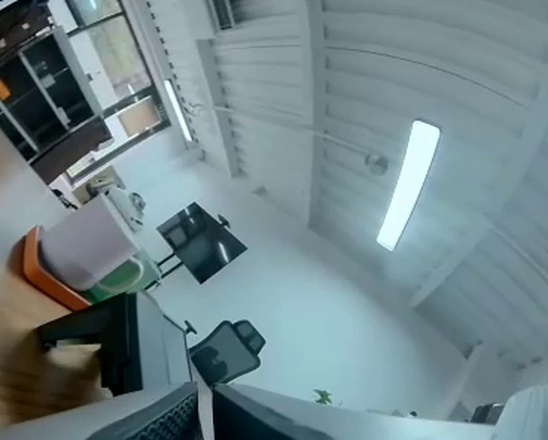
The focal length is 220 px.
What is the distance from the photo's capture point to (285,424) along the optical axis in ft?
0.18

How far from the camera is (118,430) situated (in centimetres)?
3.7

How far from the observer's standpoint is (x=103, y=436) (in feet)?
0.11

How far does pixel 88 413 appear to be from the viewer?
0.04 meters

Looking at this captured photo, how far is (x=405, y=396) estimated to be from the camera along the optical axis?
2.42 metres
